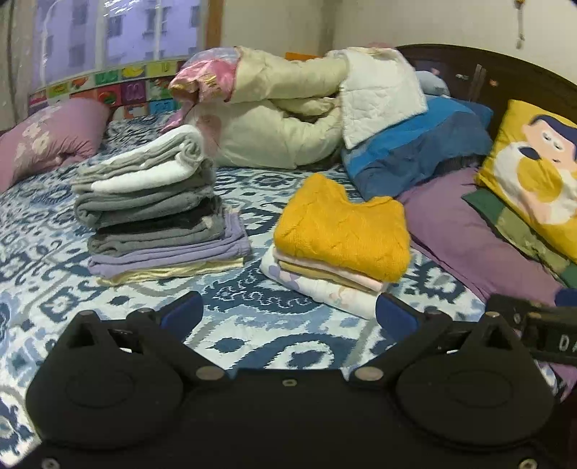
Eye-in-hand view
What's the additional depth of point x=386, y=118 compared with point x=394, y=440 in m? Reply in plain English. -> It's 0.685m deeper.
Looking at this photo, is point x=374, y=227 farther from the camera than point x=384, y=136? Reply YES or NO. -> NO.
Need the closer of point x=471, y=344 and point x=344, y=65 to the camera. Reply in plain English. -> The nearer one is point x=471, y=344.
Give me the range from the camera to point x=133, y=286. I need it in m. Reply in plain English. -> The depth is 0.397m.
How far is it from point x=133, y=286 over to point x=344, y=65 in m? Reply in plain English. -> About 0.852m.
